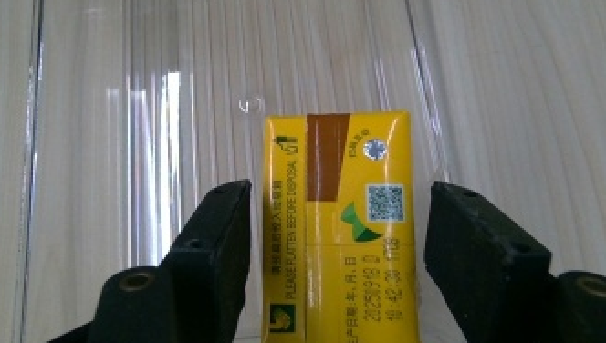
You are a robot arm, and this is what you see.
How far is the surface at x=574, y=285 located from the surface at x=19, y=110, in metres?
around 0.285 m

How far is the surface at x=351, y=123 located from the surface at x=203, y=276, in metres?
around 0.058 m

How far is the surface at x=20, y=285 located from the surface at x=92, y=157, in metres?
around 0.079 m

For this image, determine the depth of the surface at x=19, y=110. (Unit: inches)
around 9.4 in

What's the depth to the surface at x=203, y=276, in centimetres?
around 6.8 cm

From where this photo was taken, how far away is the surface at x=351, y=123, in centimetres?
around 10.7 cm

